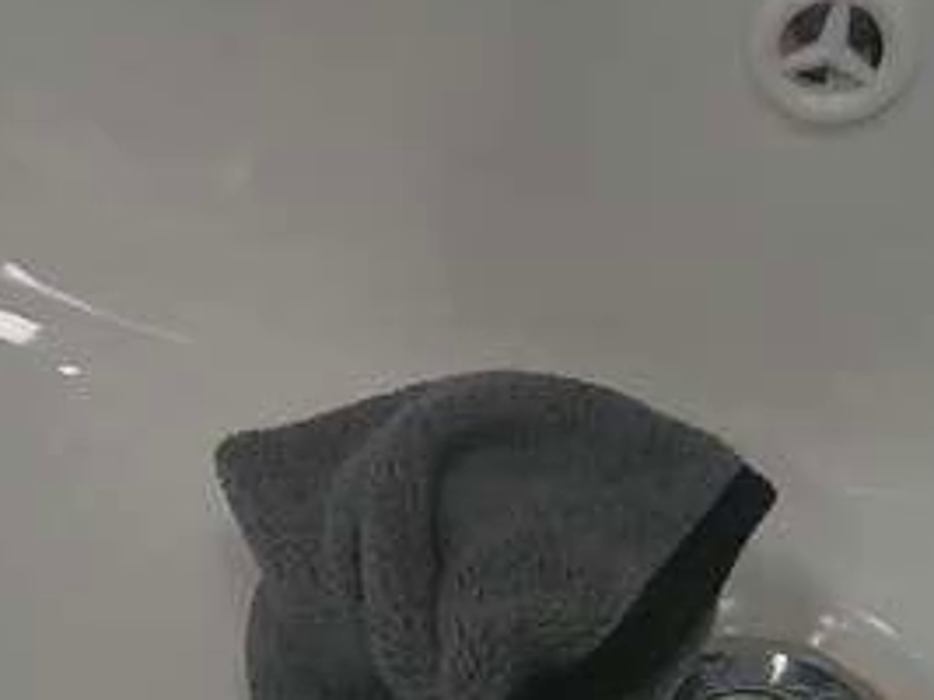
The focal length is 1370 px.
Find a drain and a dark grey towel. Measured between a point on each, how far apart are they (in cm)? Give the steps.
Drain: at (834, 50), depth ≈ 23.8 cm
Dark grey towel: at (491, 551), depth ≈ 18.8 cm
Offset in the image plane ≈ 10.5 cm
Depth offset = 23.8 - 18.8 = 5.0 cm
Straight-line distance = √(offset in the image plane² + depth offset²) = √(10.5² + 5.0²) = 11.6 cm
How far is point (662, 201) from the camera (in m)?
0.264
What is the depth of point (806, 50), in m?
0.239
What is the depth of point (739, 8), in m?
0.240
